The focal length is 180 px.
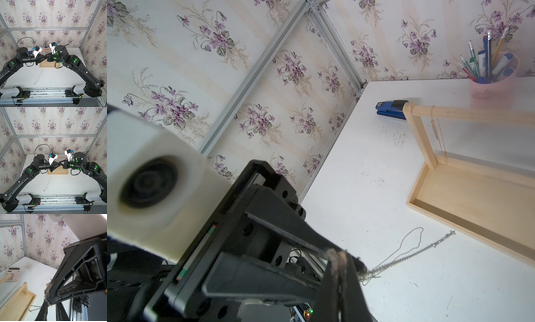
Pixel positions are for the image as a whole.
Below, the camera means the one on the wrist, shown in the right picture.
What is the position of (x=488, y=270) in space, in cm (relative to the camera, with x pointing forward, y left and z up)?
(33.6, -34.0, -20.7)

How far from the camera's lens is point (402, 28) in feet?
1.836

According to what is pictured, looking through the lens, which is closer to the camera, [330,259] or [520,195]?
[330,259]

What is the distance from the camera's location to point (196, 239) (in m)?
0.124

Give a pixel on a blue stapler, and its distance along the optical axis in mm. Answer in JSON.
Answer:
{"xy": [389, 108], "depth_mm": 637}

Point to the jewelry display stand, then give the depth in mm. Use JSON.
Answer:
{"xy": [495, 117], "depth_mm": 233}

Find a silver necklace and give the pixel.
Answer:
(412,253)

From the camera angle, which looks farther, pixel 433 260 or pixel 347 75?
pixel 347 75

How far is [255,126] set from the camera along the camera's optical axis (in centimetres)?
67.0

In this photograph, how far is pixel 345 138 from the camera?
76.7 cm

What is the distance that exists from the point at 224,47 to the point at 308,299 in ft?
2.152

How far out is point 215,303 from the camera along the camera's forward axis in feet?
0.380

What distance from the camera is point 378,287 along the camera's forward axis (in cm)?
44.9

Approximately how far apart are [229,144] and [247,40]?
313mm

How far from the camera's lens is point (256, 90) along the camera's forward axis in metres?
0.642

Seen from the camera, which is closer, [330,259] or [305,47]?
[330,259]

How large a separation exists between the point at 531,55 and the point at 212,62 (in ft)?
2.850

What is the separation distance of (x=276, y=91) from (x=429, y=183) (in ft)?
1.927

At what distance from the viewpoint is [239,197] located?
0.129 meters

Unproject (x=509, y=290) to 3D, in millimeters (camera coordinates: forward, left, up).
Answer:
(307, -356, -226)
